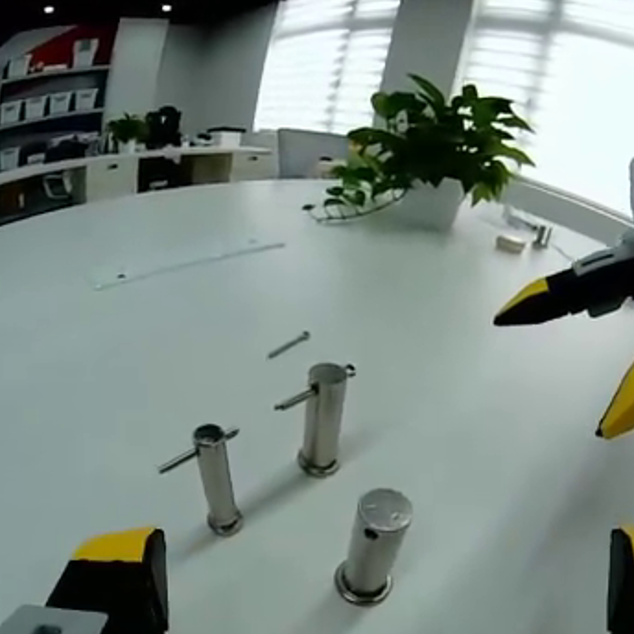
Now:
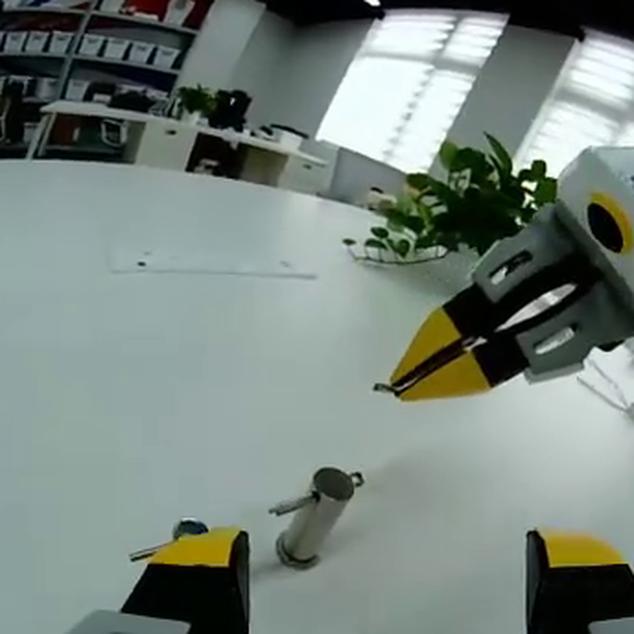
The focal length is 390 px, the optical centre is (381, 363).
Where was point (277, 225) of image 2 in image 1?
[237, 212]
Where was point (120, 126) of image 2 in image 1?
[62, 177]
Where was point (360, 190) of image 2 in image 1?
[309, 163]
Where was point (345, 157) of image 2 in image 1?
[286, 137]
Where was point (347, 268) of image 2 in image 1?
[312, 230]
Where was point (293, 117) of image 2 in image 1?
[226, 115]
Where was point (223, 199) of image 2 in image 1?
[181, 205]
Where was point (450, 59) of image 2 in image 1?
[363, 19]
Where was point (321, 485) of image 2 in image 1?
[317, 378]
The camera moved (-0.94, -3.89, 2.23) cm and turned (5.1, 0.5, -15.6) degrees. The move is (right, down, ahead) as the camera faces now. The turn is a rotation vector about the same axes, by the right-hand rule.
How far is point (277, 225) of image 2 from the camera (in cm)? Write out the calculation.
Match in image 1: (237, 212)
Lens distortion: too large to triangulate
Depth ≈ 70.1 cm
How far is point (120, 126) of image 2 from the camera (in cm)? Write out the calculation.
Match in image 1: (62, 177)
Lens distortion: too large to triangulate
Depth ≈ 277.7 cm
